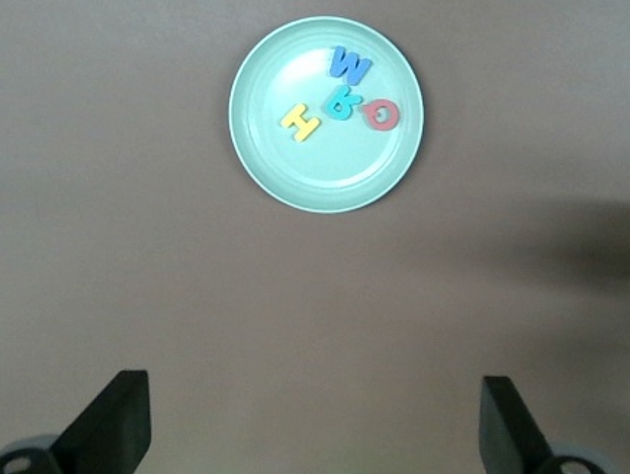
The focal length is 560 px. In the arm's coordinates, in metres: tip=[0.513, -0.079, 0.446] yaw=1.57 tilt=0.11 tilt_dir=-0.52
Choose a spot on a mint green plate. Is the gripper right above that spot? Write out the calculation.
Mint green plate: pixel (354, 151)
Spot straight below the gripper: (364, 172)
Offset right in the picture ≈ -0.010 m
Offset up in the picture ≈ 0.022 m
Picture right, in the arm's axes = (cos(yaw), sin(yaw)) = (cos(1.57), sin(1.57)) = (0.001, 1.000)
Picture up, in the arm's axes = (-sin(yaw), cos(yaw)) = (-1.000, 0.001)
Move = offset right · picture right + offset up · picture up = -0.010 · (0.001, 1.000) + 0.022 · (-1.000, 0.001) = (-0.022, -0.010) m
Target = tip + move = (0.513, -0.079) + (-0.022, -0.010) = (0.491, -0.089) m
Length of the move = √((-0.022)² + (-0.010)²) = 0.024 m
Lined up (within 0.02 m)? 0.024 ≥ 0.02, so no
